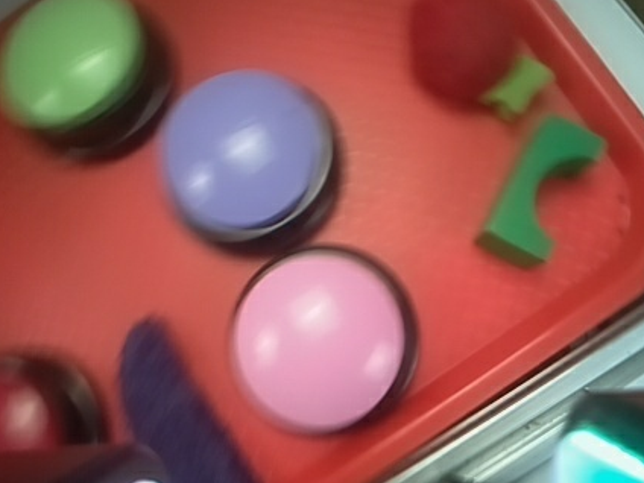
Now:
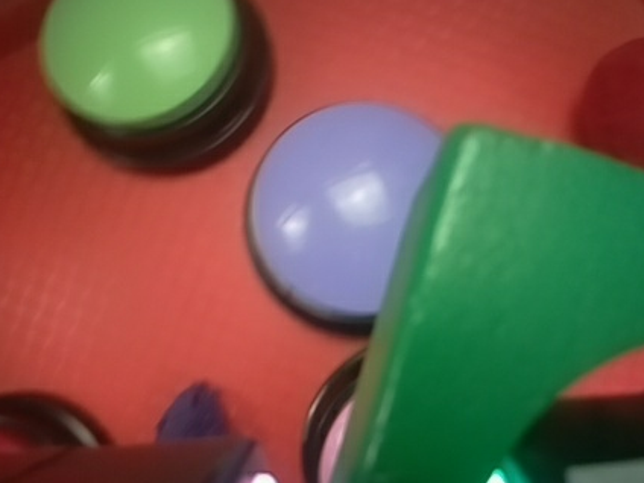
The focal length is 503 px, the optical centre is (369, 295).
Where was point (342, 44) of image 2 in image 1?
[227, 39]
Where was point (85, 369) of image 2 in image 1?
[66, 319]
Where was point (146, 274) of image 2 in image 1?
[102, 238]
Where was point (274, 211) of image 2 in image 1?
[177, 160]
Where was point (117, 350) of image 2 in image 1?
[88, 300]
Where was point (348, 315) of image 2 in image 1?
[246, 229]
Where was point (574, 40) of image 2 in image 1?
out of view
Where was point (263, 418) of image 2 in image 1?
[205, 332]
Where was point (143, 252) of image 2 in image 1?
[98, 222]
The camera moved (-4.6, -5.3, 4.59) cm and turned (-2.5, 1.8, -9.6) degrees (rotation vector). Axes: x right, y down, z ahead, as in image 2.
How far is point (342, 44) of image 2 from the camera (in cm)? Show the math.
In image 1: (227, 39)
Lens distortion: too large to triangulate
Estimated depth ~ 19.8 cm
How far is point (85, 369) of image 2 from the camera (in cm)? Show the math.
In image 1: (66, 319)
Lens distortion: too large to triangulate
Estimated depth ~ 19.1 cm
